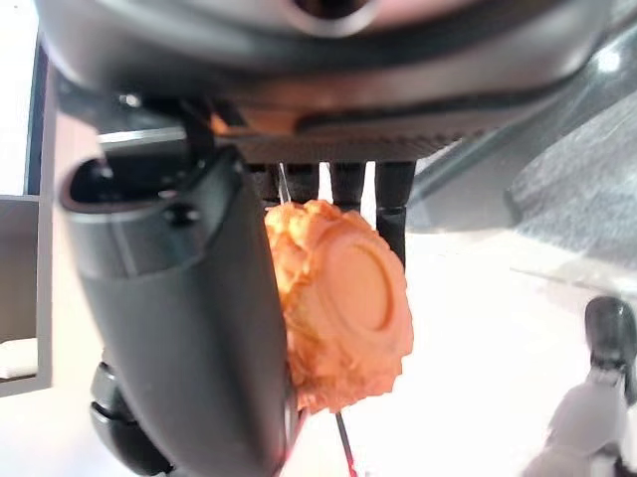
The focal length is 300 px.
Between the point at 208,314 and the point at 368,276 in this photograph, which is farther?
the point at 368,276

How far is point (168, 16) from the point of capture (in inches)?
1.54

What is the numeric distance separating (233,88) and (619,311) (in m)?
0.68

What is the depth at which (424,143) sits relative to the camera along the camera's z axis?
7.8 centimetres

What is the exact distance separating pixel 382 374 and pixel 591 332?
60.0 cm

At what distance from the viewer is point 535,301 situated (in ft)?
1.90

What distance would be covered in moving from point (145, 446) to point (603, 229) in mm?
638

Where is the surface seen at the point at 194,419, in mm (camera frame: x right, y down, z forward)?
(-25, 35, 61)

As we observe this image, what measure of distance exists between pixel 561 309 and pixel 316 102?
2.249ft

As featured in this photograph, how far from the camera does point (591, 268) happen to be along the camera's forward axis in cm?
51.2

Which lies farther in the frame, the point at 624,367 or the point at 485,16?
the point at 624,367

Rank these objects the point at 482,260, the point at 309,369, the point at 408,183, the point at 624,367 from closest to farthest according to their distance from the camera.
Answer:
1. the point at 309,369
2. the point at 408,183
3. the point at 624,367
4. the point at 482,260

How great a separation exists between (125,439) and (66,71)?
0.577 ft

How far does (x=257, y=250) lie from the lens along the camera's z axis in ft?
0.20

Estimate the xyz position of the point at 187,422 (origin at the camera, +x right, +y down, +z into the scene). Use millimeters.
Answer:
(-26, 36, 61)

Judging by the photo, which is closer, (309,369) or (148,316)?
(148,316)

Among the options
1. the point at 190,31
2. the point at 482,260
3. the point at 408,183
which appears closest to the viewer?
the point at 190,31

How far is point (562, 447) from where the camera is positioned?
0.29 m

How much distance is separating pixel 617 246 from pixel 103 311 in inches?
26.17

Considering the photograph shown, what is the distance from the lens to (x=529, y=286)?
0.58 metres

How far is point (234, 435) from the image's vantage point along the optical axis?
65 millimetres

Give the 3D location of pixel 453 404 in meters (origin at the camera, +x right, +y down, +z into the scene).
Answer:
(0.334, 0.385, 0.733)

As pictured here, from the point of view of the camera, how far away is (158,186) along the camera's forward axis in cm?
5.3
